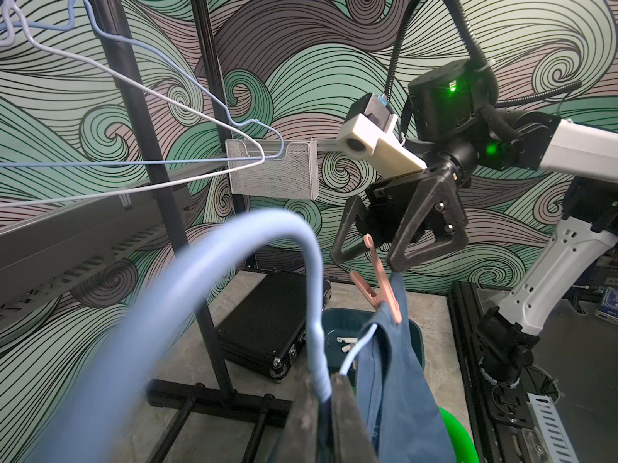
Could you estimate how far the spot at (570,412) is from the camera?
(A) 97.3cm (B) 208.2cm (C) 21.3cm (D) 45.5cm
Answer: (D) 45.5cm
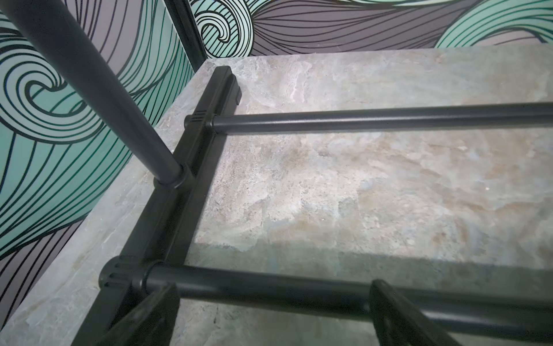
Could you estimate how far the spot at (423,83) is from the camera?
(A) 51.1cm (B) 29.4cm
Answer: (B) 29.4cm
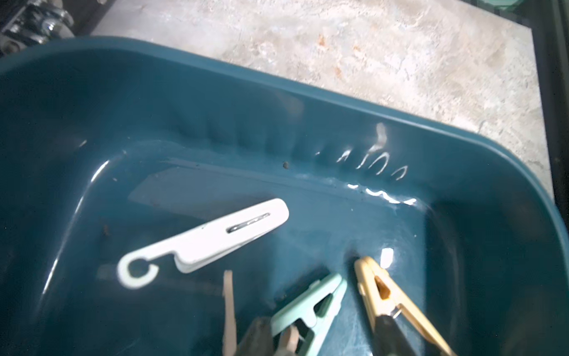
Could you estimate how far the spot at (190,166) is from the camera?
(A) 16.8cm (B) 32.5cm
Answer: (A) 16.8cm
